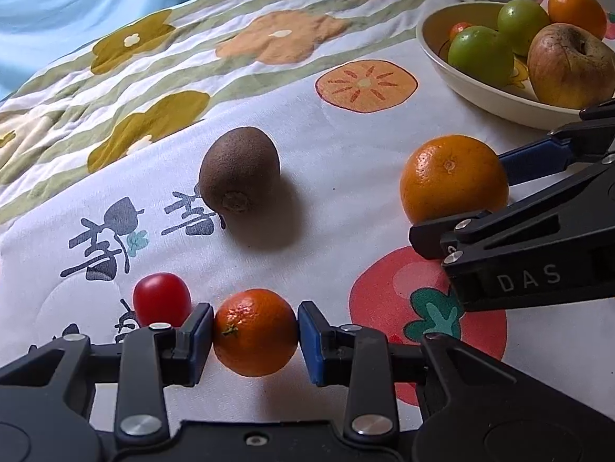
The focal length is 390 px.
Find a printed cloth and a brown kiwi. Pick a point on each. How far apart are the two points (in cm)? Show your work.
Printed cloth: at (342, 184), depth: about 23.6 cm
Brown kiwi: at (239, 169), depth: about 22.2 cm
Gap in the image plane: about 6.2 cm
Depth gap = 23.6 - 22.2 = 1.4 cm
Total distance = sqrt(gap in the image plane^2 + depth gap^2) = sqrt(6.2^2 + 1.4^2) = 6.4 cm
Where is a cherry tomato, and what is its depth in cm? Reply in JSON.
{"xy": [162, 298], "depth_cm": 18.4}
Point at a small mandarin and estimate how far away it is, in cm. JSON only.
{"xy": [255, 332], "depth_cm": 13.9}
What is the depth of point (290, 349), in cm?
14.2
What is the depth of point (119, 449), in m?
0.06
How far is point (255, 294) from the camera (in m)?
0.15
